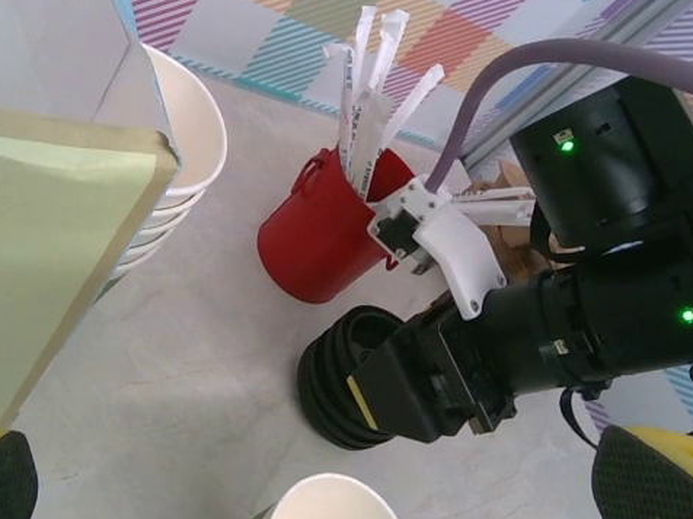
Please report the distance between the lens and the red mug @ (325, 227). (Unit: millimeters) The red mug @ (325, 227) sits about 433 millimeters away.
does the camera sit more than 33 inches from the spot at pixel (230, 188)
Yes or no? No.
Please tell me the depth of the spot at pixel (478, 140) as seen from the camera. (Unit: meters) Its depth is about 0.892 meters.
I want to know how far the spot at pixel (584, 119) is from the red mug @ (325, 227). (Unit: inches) 8.9 inches
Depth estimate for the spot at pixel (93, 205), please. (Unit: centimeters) Somewhere near 9.1 centimeters.
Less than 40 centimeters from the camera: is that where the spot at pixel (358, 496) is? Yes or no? Yes.
